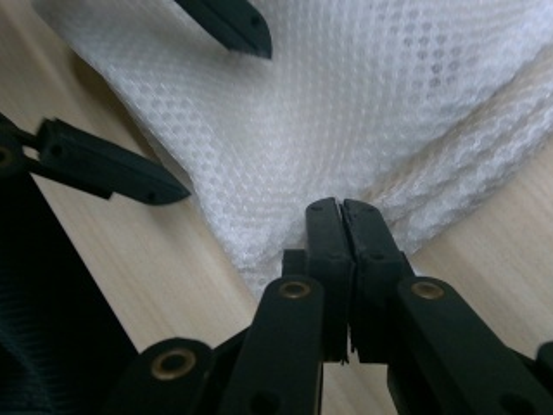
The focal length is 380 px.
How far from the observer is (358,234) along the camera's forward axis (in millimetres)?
78

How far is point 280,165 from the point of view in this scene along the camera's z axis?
0.395 feet

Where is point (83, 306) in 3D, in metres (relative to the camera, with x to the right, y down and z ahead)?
(-0.073, 0.038, 0.150)

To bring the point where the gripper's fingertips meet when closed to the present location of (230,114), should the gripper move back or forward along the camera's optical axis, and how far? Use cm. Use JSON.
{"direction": "forward", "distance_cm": 2.0}

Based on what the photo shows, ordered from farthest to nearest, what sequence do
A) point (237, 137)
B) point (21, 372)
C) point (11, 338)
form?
point (21, 372), point (11, 338), point (237, 137)

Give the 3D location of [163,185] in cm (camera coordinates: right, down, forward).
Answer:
(-3.6, -0.7, 12.5)

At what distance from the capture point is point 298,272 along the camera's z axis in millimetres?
81

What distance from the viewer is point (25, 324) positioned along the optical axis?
0.15m

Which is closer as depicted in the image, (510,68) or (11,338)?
(510,68)

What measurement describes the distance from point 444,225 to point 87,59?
130mm

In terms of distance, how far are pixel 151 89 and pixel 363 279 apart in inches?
3.82

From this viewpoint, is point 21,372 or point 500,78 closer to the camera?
point 500,78

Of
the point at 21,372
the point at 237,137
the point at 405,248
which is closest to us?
the point at 405,248

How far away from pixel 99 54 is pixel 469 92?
4.78 inches

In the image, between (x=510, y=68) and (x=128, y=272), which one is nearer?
(x=510, y=68)

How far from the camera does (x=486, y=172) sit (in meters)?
0.11

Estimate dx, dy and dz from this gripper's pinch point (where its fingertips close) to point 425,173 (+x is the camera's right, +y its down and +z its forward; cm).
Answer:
(2.4, -1.6, -1.0)

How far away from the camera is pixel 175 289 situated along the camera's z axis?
13.7 centimetres

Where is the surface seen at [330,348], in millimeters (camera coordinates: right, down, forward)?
(11, 28, 74)

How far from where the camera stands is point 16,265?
0.15 metres

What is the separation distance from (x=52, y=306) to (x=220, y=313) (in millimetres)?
69

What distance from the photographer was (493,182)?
10.9 centimetres

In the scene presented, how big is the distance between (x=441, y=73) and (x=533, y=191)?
46mm

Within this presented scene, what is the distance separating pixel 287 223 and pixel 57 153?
0.07m

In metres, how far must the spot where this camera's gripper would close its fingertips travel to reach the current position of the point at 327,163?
0.02

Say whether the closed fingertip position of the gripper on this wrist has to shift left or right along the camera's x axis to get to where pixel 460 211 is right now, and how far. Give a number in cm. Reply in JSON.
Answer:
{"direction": "right", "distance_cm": 3.8}

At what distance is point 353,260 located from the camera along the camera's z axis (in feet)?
0.23
